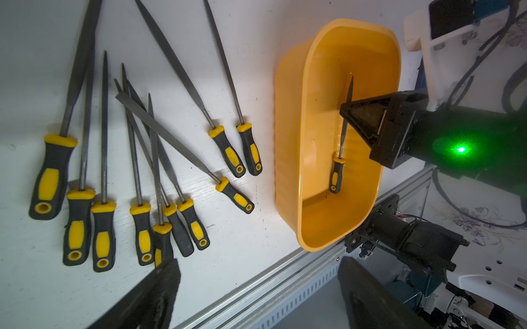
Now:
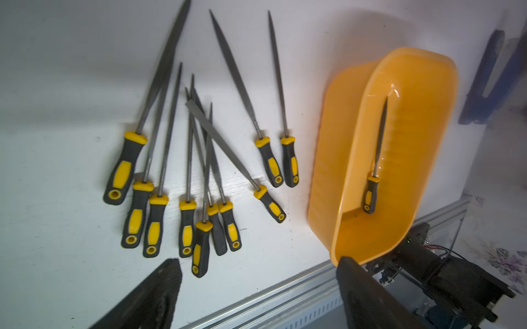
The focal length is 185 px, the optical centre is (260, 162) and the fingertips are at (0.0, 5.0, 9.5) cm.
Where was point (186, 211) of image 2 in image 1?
[139, 215]
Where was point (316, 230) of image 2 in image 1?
[285, 216]
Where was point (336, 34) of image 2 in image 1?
[279, 12]
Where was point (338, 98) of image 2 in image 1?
[286, 78]
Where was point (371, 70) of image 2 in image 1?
[309, 44]
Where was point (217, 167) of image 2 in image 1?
[169, 164]
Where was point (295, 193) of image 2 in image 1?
[262, 181]
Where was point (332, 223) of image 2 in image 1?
[296, 206]
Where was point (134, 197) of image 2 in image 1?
[71, 208]
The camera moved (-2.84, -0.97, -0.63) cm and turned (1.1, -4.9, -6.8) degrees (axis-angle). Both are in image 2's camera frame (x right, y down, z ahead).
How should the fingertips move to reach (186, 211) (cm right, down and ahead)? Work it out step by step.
In image 1: (139, 215)
Lens distortion: small
Without the rotation = (139, 215) rotated by (-1.1, 4.9, 6.8) degrees = (155, 203)
Parallax in x = 155 - 186 = -31 px
Pixels from centre = 155 - 260 = -105 px
Depth = (focal length · move right - pixels from centre · move ahead) / parallax = (185 · (-2.84) - (-105) · (-0.63)) / (-31) = (-525.4 - 66.15) / (-31) = -591.55 / (-31) = 19.1 cm
Right of the camera ≈ -7.7 cm
Down from the camera ≈ 4.8 cm
Offset = (right, down, depth) - fingertips = (-7.7, 4.8, 19.1) - (0.0, 5.0, 9.5) = (-7.7, -0.2, 9.6) cm
Between the fingers? no
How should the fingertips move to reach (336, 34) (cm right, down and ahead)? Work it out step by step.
In image 1: (279, 12)
Lens distortion: small
Without the rotation = (279, 12) rotated by (-1.1, 4.9, 6.8) degrees = (312, 20)
Parallax in x = 312 - 336 = -24 px
Pixels from centre = 312 - 260 = 52 px
Depth = (focal length · move right - pixels from centre · move ahead) / parallax = (185 · (-2.84) - 52 · (-0.63)) / (-24) = (-525.4 - (-32.76)) / (-24) = -492.64 / (-24) = 20.5 cm
Right of the camera ≈ 8.5 cm
Down from the camera ≈ -13.2 cm
Offset = (right, down, depth) - fingertips = (8.5, -13.2, 20.5) - (0.0, 5.0, 9.5) = (8.5, -18.2, 11.0) cm
Between the fingers? no
